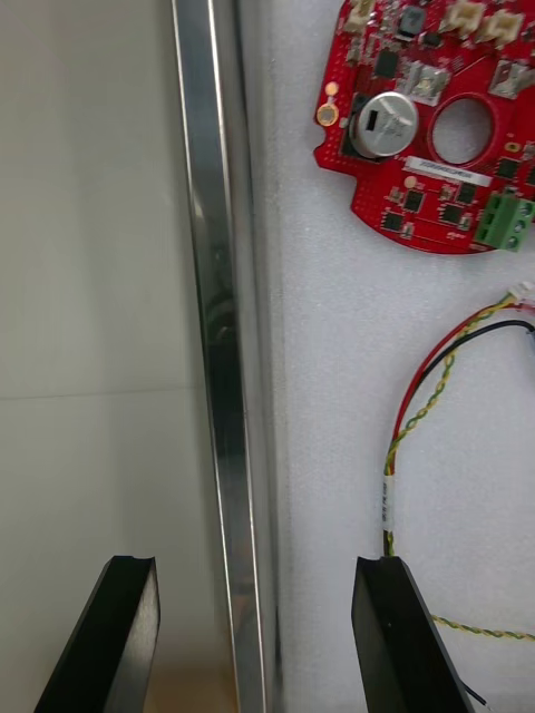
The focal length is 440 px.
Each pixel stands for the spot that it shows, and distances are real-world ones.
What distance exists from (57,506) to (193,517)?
0.181 ft

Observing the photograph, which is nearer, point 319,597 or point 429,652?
point 429,652

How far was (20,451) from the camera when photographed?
0.171 m

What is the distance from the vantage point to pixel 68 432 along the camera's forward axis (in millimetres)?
169

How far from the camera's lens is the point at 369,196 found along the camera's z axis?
0.140 metres

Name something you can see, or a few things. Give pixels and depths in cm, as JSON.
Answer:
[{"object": "round red circuit board", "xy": [429, 123], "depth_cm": 13.1}]

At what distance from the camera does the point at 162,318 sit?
0.515 ft

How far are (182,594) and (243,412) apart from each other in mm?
104

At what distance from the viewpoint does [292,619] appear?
0.185 meters

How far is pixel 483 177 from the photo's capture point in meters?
0.137

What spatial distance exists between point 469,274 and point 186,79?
0.108 metres

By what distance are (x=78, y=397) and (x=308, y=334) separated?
0.089 meters

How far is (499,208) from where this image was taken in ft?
0.446

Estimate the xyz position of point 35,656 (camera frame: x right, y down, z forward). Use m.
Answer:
(-0.101, 0.136, 0.197)

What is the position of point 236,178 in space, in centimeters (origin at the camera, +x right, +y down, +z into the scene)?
(-0.6, -5.1, 12.7)

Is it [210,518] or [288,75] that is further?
[210,518]

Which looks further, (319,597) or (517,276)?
(319,597)

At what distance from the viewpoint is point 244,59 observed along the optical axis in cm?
13.4
